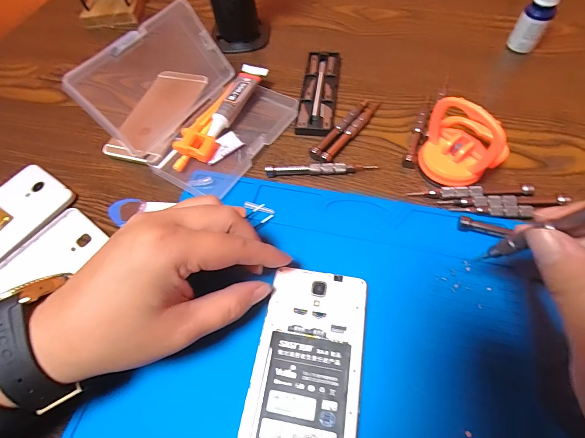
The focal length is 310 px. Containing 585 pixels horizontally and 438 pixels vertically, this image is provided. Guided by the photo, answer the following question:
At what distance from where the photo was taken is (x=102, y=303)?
163 mm

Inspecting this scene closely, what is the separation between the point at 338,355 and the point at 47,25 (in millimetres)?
668

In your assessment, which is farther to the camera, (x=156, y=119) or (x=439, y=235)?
(x=156, y=119)

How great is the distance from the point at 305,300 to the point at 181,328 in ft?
0.29

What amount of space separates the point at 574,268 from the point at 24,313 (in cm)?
27.6

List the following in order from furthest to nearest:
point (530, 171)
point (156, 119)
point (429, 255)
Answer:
point (156, 119) > point (530, 171) > point (429, 255)

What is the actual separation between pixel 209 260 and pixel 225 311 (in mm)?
41

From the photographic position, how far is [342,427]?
0.626 ft

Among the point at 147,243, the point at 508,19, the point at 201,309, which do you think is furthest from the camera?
the point at 508,19

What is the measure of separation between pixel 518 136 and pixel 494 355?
0.22 meters

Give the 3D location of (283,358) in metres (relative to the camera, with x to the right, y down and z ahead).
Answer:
(-0.006, 0.096, 0.214)

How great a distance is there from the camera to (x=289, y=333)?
8.66 inches

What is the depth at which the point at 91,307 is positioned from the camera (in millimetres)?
164

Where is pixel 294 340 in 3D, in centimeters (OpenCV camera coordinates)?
(0.2, 8.5, 21.9)

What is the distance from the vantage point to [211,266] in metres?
0.18

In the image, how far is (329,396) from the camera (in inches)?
7.95

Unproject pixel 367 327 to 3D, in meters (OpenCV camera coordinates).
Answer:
(0.054, 0.078, 0.225)

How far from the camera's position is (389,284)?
0.784 feet

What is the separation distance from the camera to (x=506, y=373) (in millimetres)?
200

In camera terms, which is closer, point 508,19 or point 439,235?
point 439,235

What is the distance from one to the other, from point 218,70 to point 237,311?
0.28 meters

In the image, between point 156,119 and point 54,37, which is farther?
point 54,37

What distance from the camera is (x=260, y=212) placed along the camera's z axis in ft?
0.90
